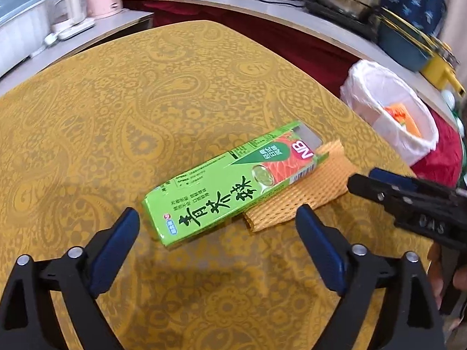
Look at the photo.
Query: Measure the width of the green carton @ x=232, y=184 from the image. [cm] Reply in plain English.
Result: Side to side, the width of the green carton @ x=232, y=184 is about 5.2 centimetres.
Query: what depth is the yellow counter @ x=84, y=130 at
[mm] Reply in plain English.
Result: The camera sees the yellow counter @ x=84, y=130 at a depth of 233 millimetres.
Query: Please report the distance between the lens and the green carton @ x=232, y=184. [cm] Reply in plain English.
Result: Relative to the camera, the green carton @ x=232, y=184 sits at a depth of 16.7 centimetres.
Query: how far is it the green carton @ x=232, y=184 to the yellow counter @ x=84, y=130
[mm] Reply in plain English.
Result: A string stretched from the green carton @ x=232, y=184 to the yellow counter @ x=84, y=130 would measure 199 millimetres.
